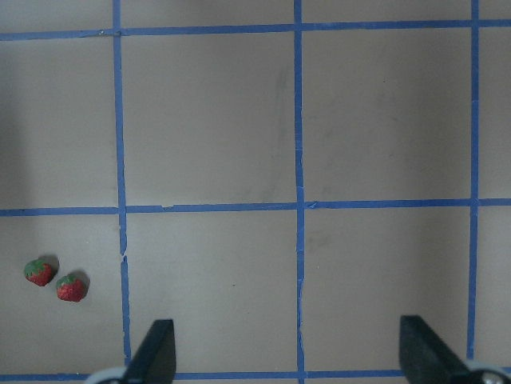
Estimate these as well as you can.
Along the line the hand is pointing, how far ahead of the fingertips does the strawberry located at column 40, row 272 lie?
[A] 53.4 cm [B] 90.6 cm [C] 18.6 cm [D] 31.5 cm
D
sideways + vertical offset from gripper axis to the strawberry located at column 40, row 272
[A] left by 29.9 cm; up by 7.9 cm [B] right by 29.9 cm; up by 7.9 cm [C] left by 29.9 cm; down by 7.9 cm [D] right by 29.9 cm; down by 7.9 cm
C
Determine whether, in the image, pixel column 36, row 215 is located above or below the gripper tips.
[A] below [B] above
B
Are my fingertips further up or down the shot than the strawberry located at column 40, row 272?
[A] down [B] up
A
